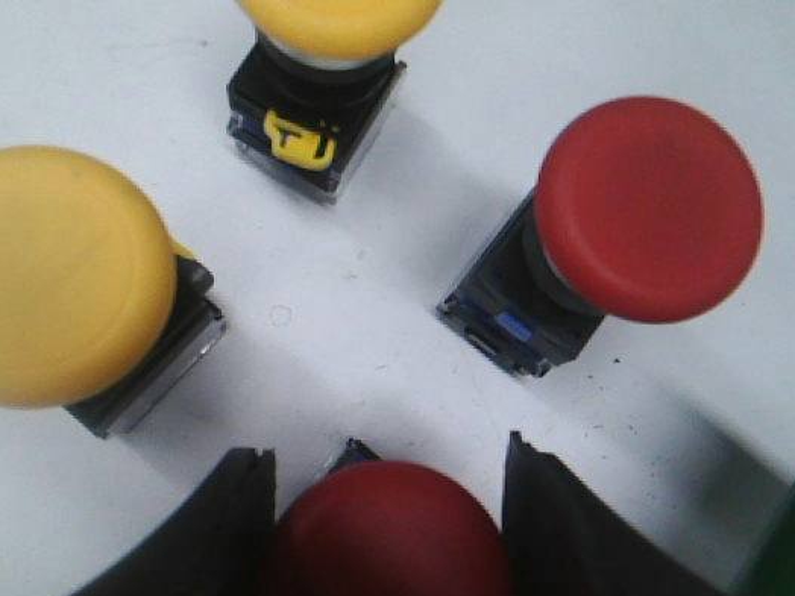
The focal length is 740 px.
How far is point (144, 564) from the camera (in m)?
0.08
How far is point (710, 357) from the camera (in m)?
0.20
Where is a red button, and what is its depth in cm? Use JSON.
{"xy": [648, 196], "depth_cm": 12.1}
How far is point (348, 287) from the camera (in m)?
0.19
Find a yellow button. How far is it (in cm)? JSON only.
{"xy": [38, 257], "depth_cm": 10.5}
